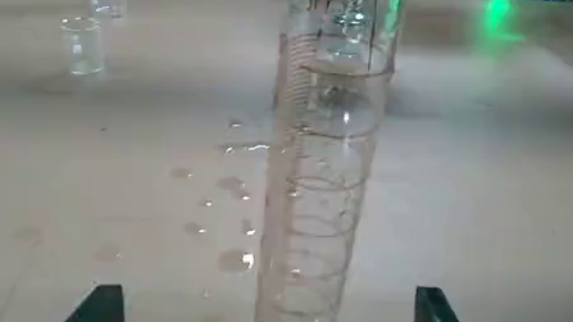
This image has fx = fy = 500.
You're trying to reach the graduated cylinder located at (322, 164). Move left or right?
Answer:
right
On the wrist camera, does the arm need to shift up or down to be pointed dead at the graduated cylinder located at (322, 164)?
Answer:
up
